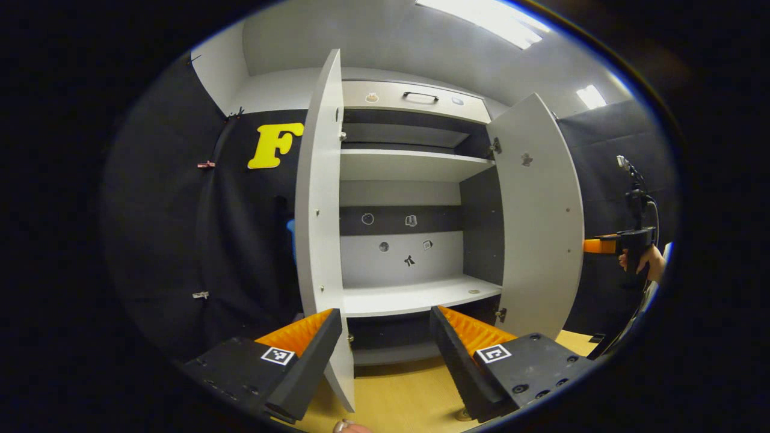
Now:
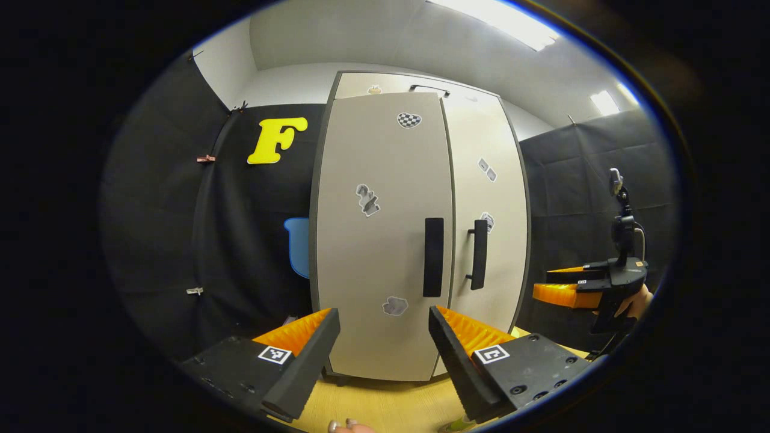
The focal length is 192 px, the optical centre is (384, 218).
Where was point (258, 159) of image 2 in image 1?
[258, 163]
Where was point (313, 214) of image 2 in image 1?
moved
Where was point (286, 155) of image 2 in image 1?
[285, 159]
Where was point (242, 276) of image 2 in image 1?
[247, 279]
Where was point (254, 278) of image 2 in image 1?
[258, 280]
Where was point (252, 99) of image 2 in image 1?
[248, 105]
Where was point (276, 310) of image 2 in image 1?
[281, 312]
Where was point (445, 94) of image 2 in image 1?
[434, 99]
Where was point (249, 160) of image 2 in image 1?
[249, 165]
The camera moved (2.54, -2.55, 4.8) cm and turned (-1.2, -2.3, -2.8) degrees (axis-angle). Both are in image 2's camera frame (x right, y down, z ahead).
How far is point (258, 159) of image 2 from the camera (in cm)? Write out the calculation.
Same point in image 1: (258, 163)
Lens distortion: too large to triangulate
Depth ~ 70.1 cm
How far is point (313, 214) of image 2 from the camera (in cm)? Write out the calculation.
Same point in image 1: it moved, so can't triangulate
Depth ~ 34.8 cm
